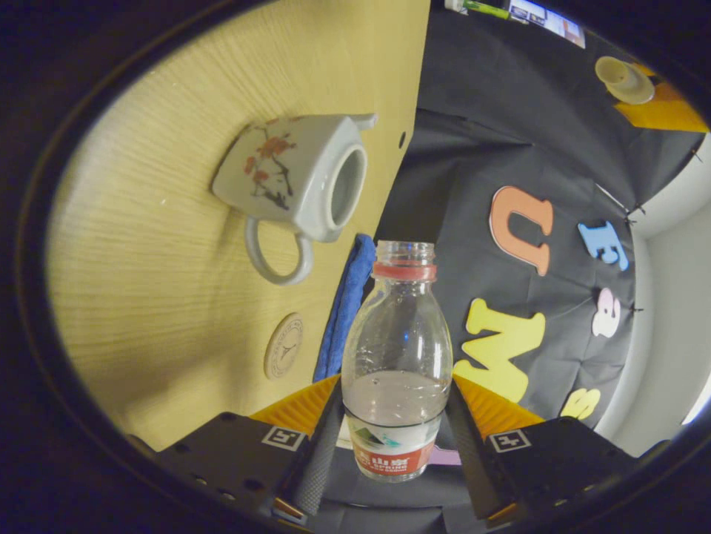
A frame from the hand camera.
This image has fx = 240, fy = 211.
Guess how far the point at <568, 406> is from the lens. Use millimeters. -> 486
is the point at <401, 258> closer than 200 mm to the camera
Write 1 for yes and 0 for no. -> 1
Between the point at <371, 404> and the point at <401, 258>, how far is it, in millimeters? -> 85
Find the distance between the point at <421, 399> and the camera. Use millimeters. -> 95
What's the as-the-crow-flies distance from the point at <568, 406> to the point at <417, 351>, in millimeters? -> 1063
